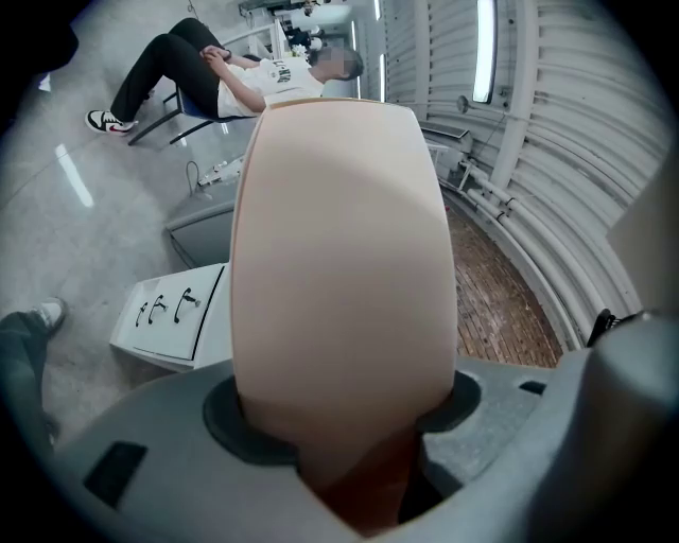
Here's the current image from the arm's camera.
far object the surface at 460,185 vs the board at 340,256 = surface at 460,185
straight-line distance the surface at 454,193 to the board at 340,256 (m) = 2.567
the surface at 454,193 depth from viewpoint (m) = 1.811
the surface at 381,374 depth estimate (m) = 0.052
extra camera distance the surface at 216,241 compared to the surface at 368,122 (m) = 0.724
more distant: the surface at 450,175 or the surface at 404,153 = surface at 450,175
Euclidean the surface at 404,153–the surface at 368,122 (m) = 0.025
